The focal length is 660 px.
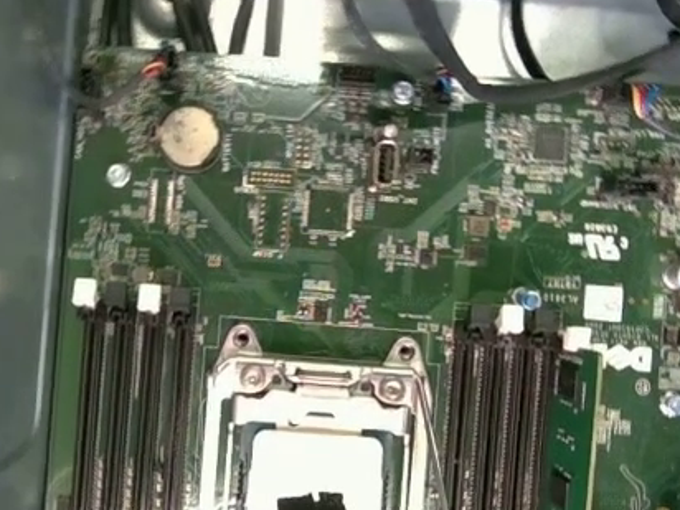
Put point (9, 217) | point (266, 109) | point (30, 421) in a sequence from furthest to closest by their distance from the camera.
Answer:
point (266, 109), point (30, 421), point (9, 217)

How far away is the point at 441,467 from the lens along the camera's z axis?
22.3cm

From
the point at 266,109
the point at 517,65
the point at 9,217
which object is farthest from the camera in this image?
the point at 517,65

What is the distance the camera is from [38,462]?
0.209 metres

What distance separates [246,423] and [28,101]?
0.399ft

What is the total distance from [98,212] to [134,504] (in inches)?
3.89

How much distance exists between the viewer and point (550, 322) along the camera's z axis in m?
0.211

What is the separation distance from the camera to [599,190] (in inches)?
9.17

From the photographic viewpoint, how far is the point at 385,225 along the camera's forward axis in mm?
226

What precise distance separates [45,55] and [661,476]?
242 millimetres

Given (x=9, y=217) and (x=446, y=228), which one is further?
(x=446, y=228)

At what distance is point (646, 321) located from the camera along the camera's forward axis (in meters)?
0.234

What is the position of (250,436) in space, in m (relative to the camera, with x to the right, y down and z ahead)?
(-0.030, 0.060, 0.215)

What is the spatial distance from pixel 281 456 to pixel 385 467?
0.035m

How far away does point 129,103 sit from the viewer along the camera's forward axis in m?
0.218

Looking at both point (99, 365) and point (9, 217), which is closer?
point (9, 217)

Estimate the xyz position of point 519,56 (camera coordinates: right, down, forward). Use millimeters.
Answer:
(64, -71, 244)

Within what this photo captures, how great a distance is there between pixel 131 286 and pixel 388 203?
9.2cm

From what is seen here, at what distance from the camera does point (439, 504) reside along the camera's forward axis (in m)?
0.223

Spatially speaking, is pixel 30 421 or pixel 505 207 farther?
pixel 505 207

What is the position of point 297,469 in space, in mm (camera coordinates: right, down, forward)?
(-14, 70, 212)

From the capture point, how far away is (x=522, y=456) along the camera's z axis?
22.4cm

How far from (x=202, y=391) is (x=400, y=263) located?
0.262 feet
